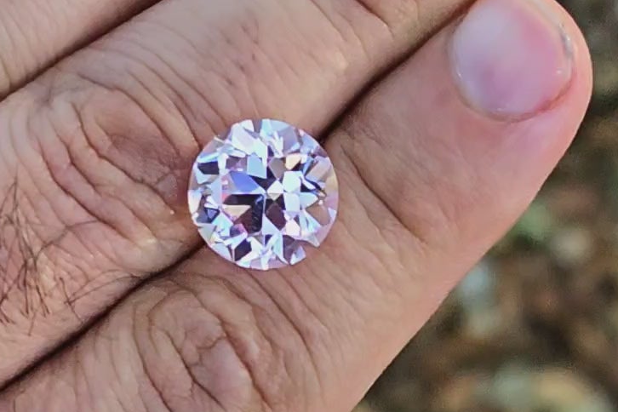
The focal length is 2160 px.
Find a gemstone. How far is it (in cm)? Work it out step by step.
Pixel: (263, 193)
Endpoints: (254, 271), (273, 118)
Span in the image = √((273 - 254)² + (271 - 118)²) = 154 px
Actual span ≈ 1.2 cm
Distance from the camera = focal length × actual span / span in the image = 2160 × 1.2 / 154 = 16.8 cm
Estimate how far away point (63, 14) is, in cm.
18.1
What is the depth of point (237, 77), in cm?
17.3
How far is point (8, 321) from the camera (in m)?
0.173
